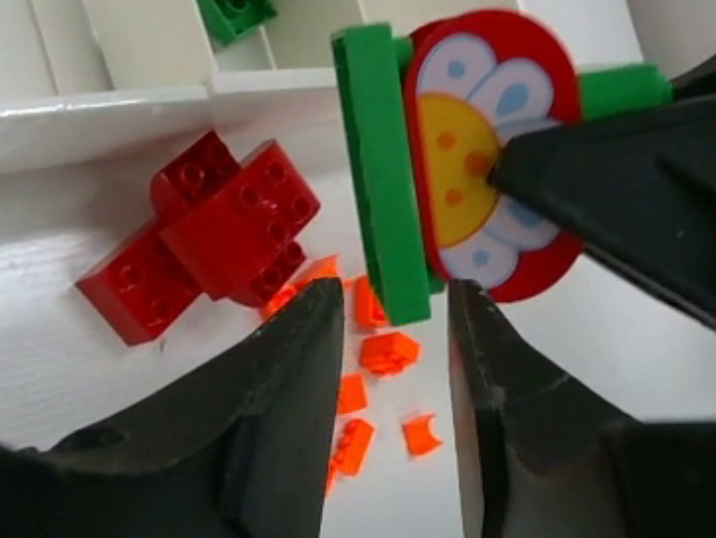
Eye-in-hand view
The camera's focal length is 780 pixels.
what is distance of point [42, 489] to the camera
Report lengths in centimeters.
4.2 cm
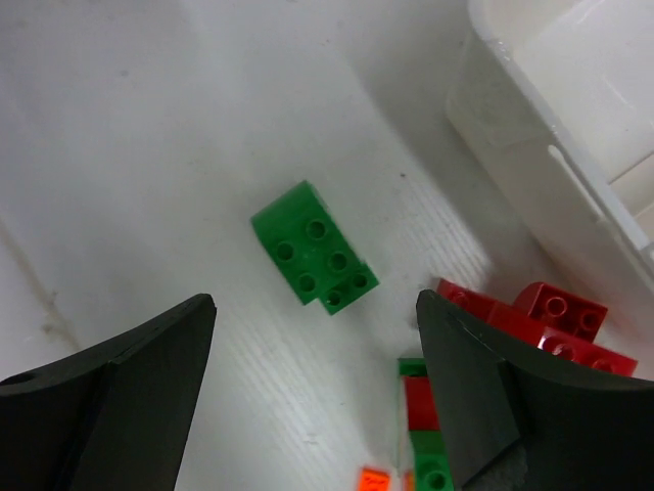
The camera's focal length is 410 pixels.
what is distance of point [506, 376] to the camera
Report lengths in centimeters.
7.6 cm
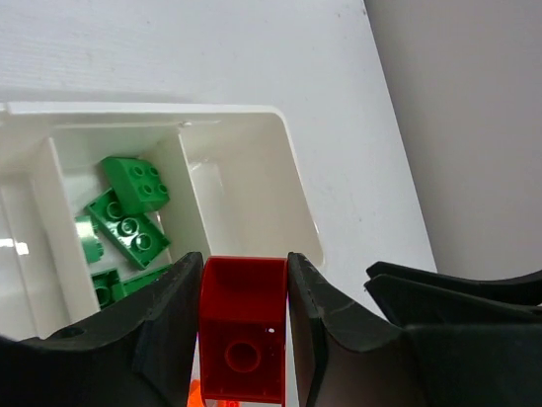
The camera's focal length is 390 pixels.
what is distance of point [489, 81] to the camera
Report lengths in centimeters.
59.6 cm
